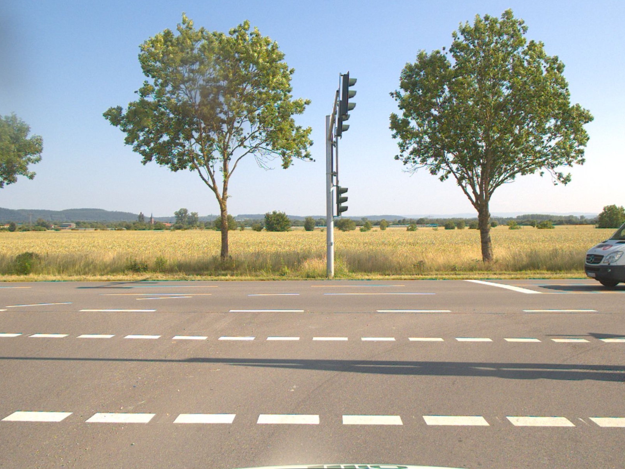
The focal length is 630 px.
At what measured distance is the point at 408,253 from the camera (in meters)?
38.5

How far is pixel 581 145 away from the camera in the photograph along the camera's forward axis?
102 ft

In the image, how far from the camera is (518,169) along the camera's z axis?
32.6 meters

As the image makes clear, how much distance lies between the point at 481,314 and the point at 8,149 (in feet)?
95.3

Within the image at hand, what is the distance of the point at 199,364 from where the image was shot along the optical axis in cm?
747

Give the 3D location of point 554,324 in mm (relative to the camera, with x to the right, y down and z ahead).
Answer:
(4145, 1462, 10721)

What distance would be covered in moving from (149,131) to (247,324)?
75.2 ft

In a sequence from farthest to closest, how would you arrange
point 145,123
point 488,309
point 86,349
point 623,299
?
1. point 145,123
2. point 623,299
3. point 488,309
4. point 86,349

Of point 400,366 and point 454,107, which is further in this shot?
point 454,107

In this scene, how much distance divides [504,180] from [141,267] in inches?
767

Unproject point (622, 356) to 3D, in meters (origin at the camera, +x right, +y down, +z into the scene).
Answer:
(3.89, 1.46, 7.84)

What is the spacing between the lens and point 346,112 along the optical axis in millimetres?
18925

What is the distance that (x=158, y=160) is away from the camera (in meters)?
35.2

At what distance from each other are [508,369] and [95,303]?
33.6 feet

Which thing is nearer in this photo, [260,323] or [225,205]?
[260,323]

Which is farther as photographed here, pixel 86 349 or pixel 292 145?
pixel 292 145

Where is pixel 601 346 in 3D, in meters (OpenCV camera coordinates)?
(3.95, 1.46, 8.57)

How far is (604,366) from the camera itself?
725 centimetres

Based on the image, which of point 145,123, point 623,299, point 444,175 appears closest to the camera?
point 623,299

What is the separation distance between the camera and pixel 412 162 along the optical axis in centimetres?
3262

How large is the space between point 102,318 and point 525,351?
733cm

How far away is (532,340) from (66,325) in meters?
7.39

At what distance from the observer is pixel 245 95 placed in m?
36.6
